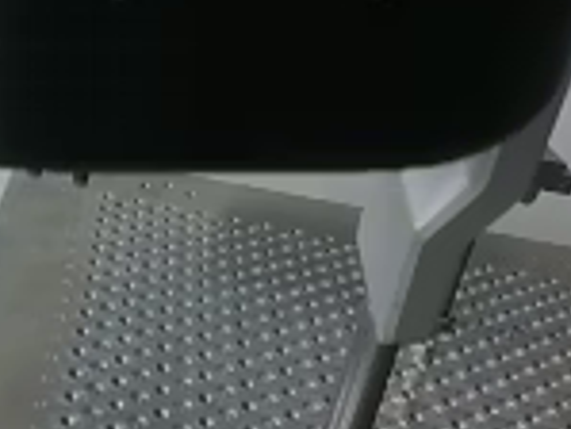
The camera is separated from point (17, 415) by 47.2 cm.
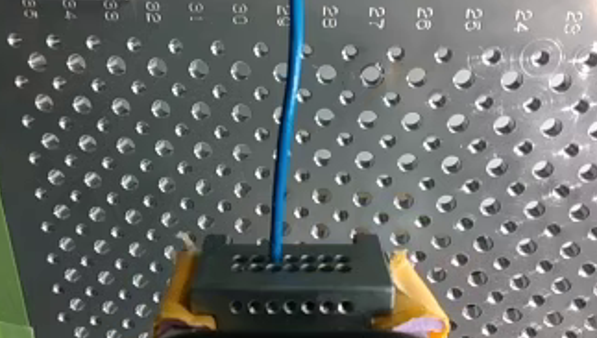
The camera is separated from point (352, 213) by 27.8 cm.
